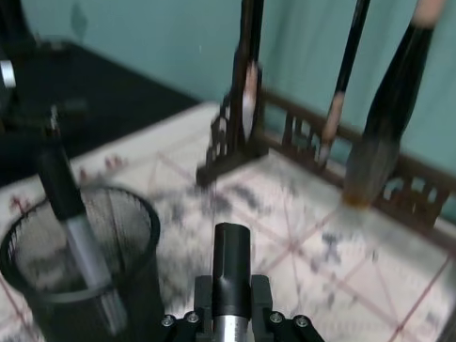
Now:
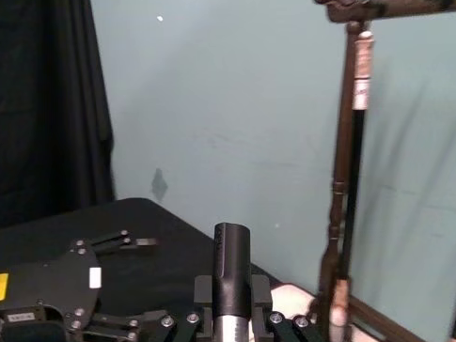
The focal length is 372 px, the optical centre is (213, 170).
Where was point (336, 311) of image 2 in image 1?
[247, 97]
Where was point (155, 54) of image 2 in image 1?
out of view
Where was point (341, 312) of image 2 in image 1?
[251, 96]
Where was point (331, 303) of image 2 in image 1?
[243, 93]
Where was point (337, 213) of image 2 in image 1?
out of view
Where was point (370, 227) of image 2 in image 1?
[285, 35]
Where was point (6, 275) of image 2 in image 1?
out of view
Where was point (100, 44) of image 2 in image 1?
out of view
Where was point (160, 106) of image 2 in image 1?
out of view
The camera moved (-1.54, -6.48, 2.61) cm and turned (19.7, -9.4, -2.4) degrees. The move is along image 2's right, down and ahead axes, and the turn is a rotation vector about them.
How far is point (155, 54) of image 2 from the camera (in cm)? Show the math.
In image 1: out of view, so can't triangulate
Estimated depth: about 67.7 cm
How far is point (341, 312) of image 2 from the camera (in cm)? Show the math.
In image 1: (251, 96)
Lens distortion: small
Corrected for the turn = (251, 96) rotated by (-19.7, 9.4, 2.4) degrees = (315, 228)
Parallax in y = 228 - 312 = -84 px
Pixels from centre = 228 - 170 = 58 px
Depth = (focal length * move down - pixels from centre * move ahead) / parallax = (372 * (-6.48) - 58 * 2.61) / (-84) = (-2410.56 - 151.38) / (-84) = -2561.94 / (-84) = 30.5 cm
